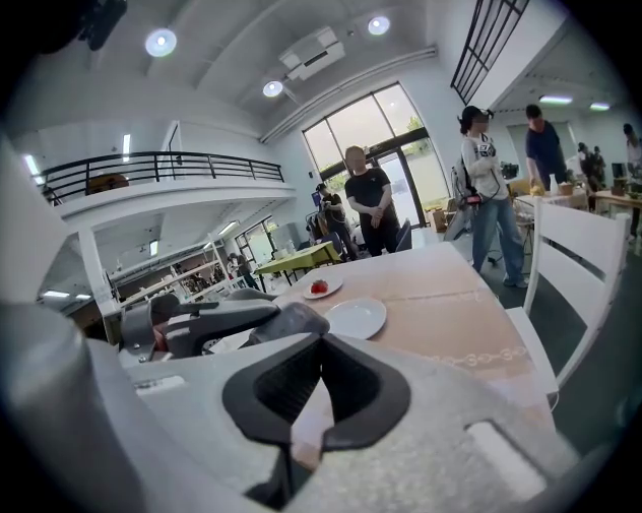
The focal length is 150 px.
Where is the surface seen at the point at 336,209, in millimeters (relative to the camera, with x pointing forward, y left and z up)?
(2839, -299, 892)

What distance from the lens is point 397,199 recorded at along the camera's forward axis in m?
3.826

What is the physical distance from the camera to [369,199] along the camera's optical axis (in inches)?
54.64

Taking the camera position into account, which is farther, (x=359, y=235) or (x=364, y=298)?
(x=359, y=235)

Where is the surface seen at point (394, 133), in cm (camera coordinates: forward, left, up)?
(319.0, -195.0, 327.1)

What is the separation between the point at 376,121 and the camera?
322.3 cm

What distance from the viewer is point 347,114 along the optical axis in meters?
3.407

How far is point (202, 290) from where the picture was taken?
2415 millimetres

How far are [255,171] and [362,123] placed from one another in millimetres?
3287

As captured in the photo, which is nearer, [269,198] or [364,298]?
[364,298]

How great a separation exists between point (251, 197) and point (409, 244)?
144.83 inches

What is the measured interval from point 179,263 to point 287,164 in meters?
4.188

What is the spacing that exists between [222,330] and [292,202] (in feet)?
17.110

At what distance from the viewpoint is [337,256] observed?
87.49 inches

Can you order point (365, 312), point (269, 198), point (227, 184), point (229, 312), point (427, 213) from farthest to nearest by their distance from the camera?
point (269, 198) → point (427, 213) → point (227, 184) → point (365, 312) → point (229, 312)

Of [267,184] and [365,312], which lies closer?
[365,312]

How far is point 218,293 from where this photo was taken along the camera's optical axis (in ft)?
8.317

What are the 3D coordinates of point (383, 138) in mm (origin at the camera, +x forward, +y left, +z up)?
(3349, -1672, 3169)

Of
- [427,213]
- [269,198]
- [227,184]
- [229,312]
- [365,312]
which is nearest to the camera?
[229,312]

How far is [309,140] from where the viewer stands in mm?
4099

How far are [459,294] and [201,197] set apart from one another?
3600mm

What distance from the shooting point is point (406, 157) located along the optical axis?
3.350m

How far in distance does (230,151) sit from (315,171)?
246.1 centimetres
